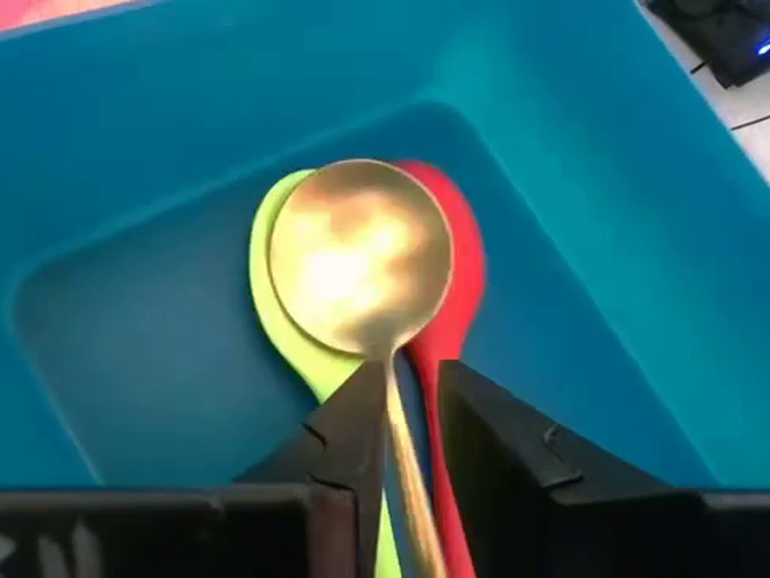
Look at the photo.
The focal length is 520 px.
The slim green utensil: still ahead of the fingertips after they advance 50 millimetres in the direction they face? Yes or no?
No.
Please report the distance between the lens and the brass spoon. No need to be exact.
131 millimetres.
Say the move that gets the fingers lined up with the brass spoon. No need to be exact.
10 millimetres to the left, 23 millimetres up.
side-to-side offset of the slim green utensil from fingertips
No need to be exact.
20 millimetres to the left.
